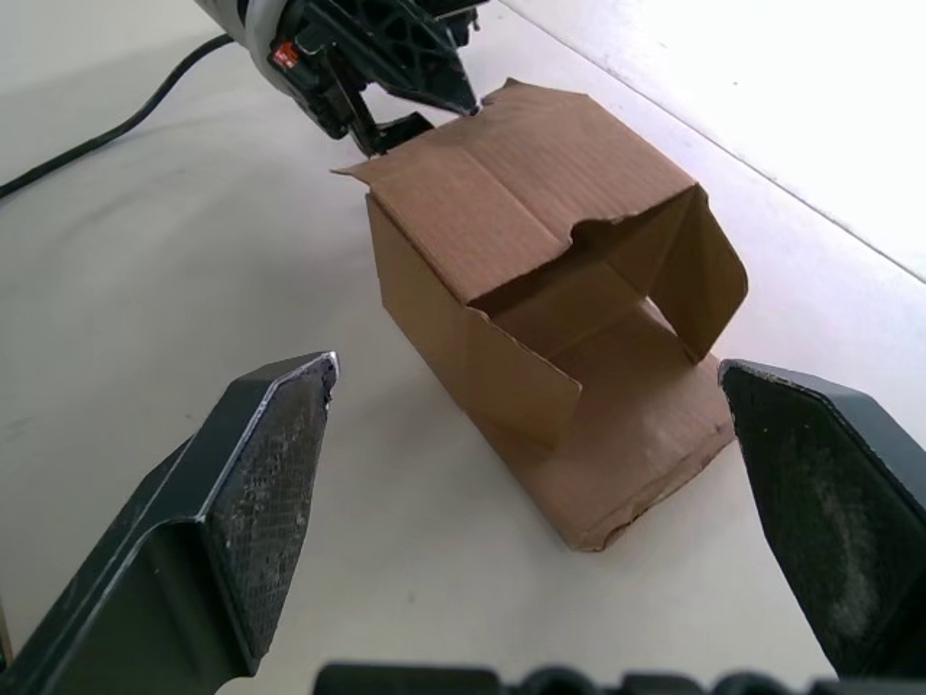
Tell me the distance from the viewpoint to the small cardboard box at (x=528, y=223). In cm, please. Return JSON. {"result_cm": 18.1}
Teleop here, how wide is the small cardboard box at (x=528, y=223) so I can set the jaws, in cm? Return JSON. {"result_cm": 15.2}
